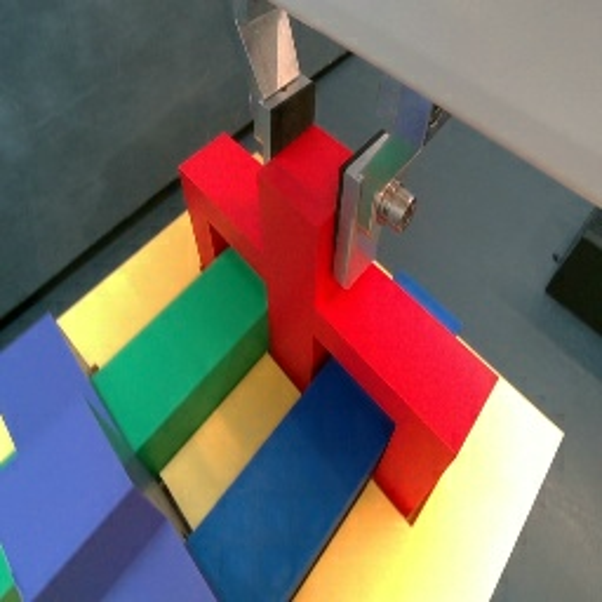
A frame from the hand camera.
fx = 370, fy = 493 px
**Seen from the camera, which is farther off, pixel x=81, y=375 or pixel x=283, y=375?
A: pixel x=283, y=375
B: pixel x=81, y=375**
A

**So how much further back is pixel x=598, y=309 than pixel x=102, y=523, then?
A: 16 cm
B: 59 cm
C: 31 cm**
A

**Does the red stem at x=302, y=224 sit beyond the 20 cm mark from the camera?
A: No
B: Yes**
A

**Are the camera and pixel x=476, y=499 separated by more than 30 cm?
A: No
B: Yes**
A

